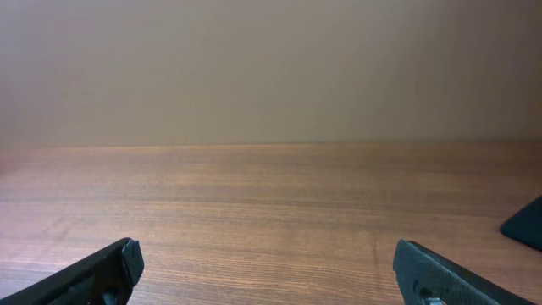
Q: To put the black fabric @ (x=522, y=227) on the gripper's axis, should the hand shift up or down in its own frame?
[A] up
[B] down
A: [B] down
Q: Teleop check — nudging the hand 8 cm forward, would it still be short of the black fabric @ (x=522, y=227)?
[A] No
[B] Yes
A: [B] Yes
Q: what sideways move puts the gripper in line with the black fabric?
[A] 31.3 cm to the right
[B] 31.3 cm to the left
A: [A] 31.3 cm to the right
